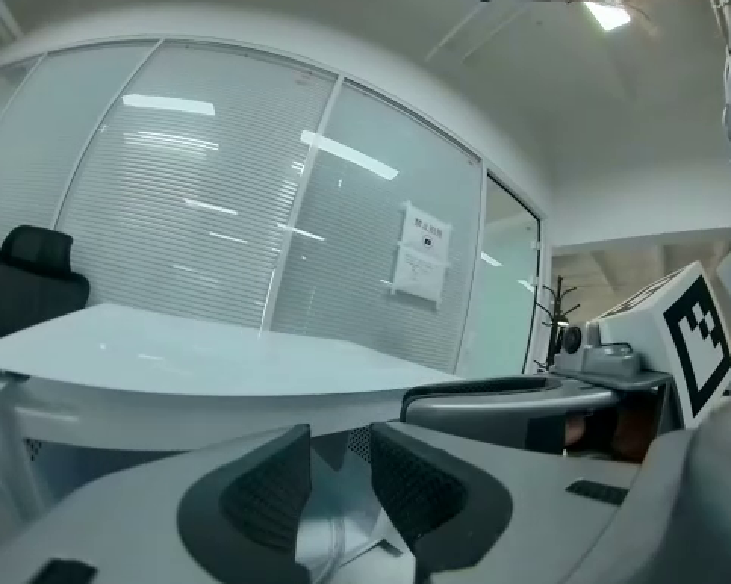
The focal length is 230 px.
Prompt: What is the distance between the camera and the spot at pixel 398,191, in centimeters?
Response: 114.3

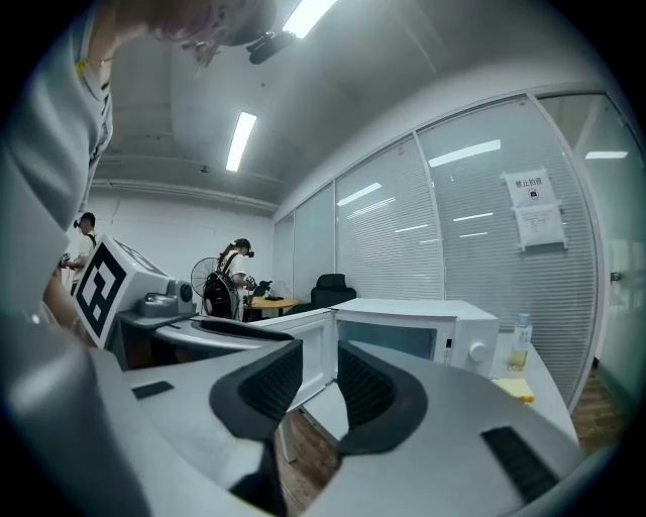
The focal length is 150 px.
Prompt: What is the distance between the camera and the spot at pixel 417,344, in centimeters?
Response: 47.5

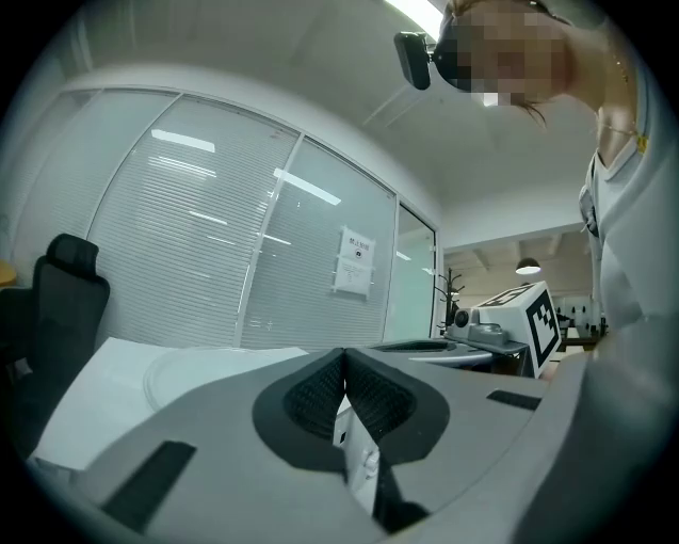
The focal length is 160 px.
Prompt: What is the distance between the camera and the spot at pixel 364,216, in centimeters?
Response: 127.6

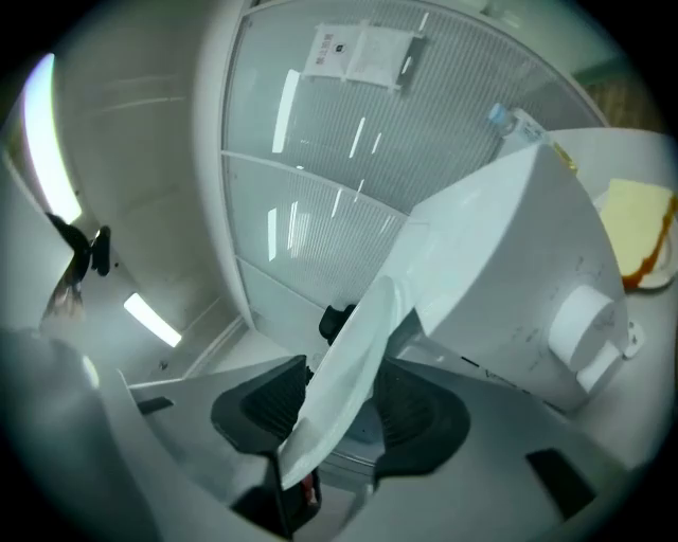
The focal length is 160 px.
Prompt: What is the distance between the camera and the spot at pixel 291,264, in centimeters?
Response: 130.4

